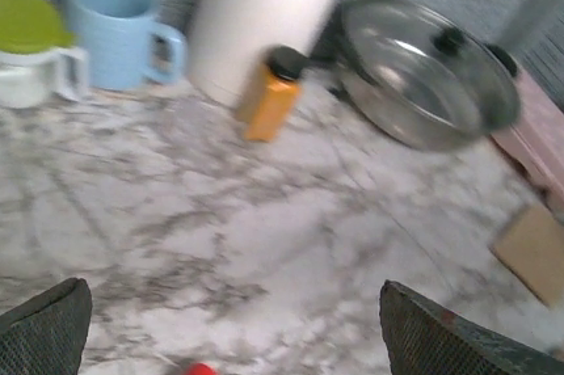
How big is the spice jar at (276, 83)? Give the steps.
True span ≈ 10.8 cm
Opposite edges: (249, 139), (293, 50)
Span in the image = √((293 - 249)² + (139 - 50)²) = 99 px
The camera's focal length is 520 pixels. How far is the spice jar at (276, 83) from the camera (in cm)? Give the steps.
Depth = focal length · true span / span in the image = 520 · 10.8 / 99 = 56.7 cm
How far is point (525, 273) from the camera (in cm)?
62.5
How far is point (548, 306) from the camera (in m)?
0.612
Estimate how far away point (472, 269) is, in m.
0.605
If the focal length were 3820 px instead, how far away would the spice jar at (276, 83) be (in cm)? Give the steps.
Depth = focal length · true span / span in the image = 3820 · 10.8 / 99 = 416.7 cm
